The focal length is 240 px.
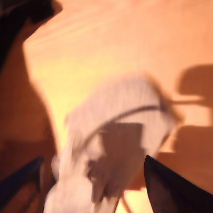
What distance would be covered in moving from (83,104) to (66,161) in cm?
6.0

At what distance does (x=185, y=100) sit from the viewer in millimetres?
233

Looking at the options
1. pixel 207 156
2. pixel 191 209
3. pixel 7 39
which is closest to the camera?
pixel 191 209

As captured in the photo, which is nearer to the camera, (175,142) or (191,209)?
(191,209)

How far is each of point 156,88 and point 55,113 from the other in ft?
0.34

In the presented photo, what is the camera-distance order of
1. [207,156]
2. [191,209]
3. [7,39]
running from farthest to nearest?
[7,39], [207,156], [191,209]

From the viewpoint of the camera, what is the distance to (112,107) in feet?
0.79

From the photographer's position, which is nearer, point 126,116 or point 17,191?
point 17,191

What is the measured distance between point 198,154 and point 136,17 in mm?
149

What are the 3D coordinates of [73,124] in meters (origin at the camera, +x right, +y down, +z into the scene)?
(-0.034, 0.018, 0.242)

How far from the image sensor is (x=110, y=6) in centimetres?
26.3

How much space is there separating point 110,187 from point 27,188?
136mm

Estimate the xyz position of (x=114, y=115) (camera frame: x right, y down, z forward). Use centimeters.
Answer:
(0.7, 0.9, 23.9)

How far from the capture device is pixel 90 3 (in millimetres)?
267

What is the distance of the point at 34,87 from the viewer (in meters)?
0.26

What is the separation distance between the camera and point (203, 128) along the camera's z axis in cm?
22.6

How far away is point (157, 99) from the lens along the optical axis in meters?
0.24

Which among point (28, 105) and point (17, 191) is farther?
point (28, 105)

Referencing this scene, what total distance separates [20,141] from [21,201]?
0.529 ft

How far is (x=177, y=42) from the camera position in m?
0.24

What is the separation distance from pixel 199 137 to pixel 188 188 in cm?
13.9

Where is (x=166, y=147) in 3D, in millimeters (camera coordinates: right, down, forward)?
(55, 38, 226)

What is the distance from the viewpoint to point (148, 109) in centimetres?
23.6
